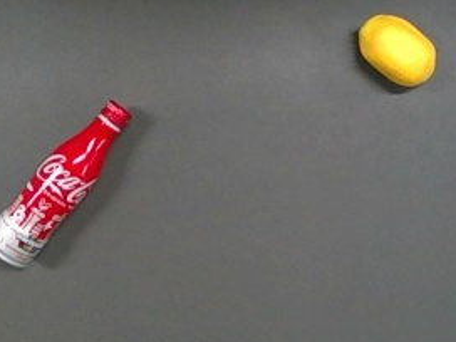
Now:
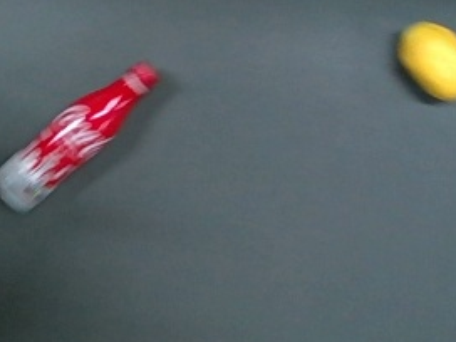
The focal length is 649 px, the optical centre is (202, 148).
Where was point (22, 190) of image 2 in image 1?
[16, 246]
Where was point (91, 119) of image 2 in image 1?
[71, 166]
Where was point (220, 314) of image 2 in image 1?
[232, 338]
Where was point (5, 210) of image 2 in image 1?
[3, 269]
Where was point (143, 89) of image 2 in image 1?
[117, 127]
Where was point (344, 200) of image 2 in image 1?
[334, 201]
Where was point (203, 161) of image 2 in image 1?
[189, 188]
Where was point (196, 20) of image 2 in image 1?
[159, 53]
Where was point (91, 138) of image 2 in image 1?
[74, 183]
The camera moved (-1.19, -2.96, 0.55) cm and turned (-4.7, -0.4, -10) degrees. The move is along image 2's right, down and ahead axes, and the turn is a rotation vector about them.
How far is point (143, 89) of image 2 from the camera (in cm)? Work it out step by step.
Match in image 1: (117, 127)
Lens distortion: small
Corrected for the turn = (117, 127) rotated by (4.7, 0.4, 10) degrees = (131, 60)
Disparity in y = 60 - 89 = -29 px
Pixels from centre = 60 - 148 = -88 px
Depth = (focal length × move down - pixels from centre × move ahead) / disparity = (649 × (-2.96) - (-88) × 0.55) / (-29) = (-1921.04 - (-48.4)) / (-29) = -1872.64 / (-29) = 64.6 cm
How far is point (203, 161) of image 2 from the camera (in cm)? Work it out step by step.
Match in image 1: (189, 188)
Lens distortion: small
Corrected for the turn = (189, 188) rotated by (4.7, 0.4, 10) degrees = (191, 133)
Disparity in y = 133 - 161 = -28 px
Pixels from centre = 133 - 148 = -15 px
Depth = (focal length × move down - pixels from centre × move ahead) / disparity = (649 × (-2.96) - (-15) × 0.55) / (-28) = (-1921.04 - (-8.25)) / (-28) = -1912.79 / (-28) = 68.3 cm
